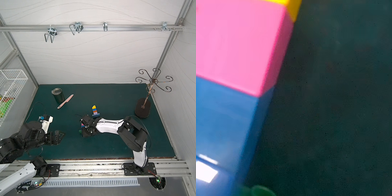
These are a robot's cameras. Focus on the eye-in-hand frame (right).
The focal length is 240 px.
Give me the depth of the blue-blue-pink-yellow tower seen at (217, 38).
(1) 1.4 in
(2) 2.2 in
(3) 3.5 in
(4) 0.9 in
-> (2) 2.2 in
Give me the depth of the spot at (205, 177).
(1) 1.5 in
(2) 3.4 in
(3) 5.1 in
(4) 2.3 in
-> (4) 2.3 in
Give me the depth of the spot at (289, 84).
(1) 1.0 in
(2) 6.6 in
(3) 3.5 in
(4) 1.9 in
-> (3) 3.5 in
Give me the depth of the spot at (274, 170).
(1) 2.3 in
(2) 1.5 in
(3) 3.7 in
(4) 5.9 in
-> (3) 3.7 in
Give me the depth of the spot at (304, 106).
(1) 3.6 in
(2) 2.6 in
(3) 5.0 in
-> (1) 3.6 in
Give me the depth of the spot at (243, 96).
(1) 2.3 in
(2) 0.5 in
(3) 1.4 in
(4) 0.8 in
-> (1) 2.3 in
